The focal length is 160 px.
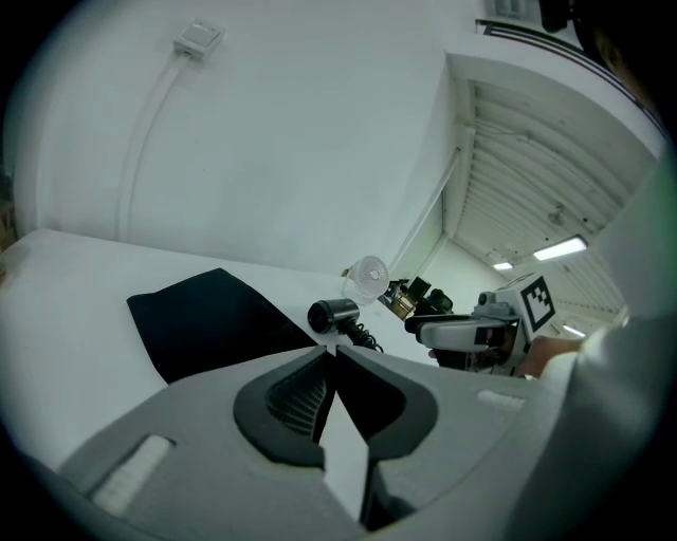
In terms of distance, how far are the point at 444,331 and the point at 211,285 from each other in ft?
1.261

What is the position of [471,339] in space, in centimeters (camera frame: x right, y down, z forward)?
(14.2, 7.6, 13.1)

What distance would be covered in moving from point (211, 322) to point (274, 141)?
1.582 ft

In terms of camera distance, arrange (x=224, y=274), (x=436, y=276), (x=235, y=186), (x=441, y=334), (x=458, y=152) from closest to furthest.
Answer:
(x=441, y=334) → (x=224, y=274) → (x=235, y=186) → (x=458, y=152) → (x=436, y=276)

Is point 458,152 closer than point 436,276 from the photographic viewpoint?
Yes

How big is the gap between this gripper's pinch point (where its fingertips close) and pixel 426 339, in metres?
0.103

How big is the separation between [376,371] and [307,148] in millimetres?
596

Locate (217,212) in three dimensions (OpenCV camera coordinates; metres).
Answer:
(-0.342, -0.158, 0.383)

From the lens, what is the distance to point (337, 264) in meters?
0.987

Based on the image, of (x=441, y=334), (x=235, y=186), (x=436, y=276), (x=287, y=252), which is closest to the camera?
(x=441, y=334)

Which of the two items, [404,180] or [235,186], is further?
[404,180]

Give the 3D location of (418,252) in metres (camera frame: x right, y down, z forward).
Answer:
(1.797, -0.348, 3.286)

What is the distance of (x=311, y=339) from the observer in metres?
0.303

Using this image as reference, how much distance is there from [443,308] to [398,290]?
1.601m

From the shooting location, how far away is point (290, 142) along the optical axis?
1.320 feet

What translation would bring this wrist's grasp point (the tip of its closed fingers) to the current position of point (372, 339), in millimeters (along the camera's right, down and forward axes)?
(71, 105, 219)

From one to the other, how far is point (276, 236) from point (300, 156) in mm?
293

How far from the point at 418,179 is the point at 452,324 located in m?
1.346

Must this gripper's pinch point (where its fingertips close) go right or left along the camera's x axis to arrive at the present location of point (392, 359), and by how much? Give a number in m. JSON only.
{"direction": "right", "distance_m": 0.023}

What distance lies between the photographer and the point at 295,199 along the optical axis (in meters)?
0.540

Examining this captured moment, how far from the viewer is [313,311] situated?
34.3 centimetres

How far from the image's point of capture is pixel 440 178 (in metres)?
1.469

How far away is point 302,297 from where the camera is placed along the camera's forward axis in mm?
445

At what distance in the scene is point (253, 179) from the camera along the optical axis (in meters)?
0.401

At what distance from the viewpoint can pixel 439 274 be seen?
4.069 metres

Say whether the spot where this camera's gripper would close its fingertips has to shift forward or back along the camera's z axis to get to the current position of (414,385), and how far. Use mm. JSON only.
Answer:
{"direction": "back", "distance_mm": 58}

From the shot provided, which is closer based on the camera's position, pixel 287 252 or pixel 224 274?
pixel 224 274
